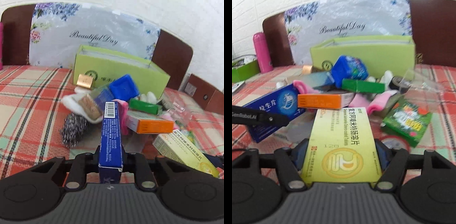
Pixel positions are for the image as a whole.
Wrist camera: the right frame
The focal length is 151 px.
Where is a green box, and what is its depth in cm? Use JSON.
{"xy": [363, 86], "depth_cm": 26.5}
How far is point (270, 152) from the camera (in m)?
0.21
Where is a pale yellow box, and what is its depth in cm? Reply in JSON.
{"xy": [340, 141], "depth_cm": 12.5}
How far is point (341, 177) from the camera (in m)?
0.10
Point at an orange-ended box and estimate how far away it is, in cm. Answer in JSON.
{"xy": [319, 100], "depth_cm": 19.8}
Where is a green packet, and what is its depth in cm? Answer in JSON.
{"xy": [407, 124], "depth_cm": 19.4}
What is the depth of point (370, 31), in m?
0.46
